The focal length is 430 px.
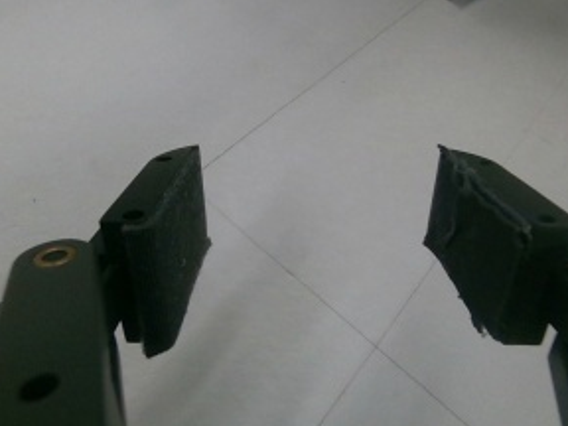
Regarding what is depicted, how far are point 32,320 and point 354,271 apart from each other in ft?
0.38

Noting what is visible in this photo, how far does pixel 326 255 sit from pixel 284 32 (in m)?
0.12

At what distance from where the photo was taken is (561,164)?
0.20 meters

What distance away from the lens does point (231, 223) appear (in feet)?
0.53

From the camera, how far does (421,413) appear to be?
0.450 feet

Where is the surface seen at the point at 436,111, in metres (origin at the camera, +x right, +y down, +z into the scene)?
(0.075, -0.050, 0.209)

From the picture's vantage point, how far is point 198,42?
20.6 cm

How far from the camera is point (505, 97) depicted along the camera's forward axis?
22.3 cm

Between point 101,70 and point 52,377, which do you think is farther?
point 101,70

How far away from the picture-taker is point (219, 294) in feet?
0.48

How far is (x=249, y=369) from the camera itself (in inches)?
5.33

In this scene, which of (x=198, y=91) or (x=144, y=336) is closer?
(x=144, y=336)

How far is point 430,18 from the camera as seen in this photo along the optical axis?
0.25 metres

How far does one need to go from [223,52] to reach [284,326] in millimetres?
133

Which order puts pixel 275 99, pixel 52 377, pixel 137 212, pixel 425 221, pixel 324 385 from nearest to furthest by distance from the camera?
pixel 52 377, pixel 137 212, pixel 324 385, pixel 425 221, pixel 275 99

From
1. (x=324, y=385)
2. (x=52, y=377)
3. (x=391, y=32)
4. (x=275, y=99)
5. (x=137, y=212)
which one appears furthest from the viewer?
(x=391, y=32)

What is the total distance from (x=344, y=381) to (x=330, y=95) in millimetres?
128

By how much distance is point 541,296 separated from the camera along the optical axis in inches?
3.13

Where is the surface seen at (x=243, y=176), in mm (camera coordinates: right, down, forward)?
(-16, -15, 172)

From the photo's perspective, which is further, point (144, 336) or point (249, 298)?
point (249, 298)

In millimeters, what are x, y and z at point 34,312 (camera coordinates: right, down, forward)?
(-38, 15, 65)

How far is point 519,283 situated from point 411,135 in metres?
0.13

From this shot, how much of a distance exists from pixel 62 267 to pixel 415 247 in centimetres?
13.0
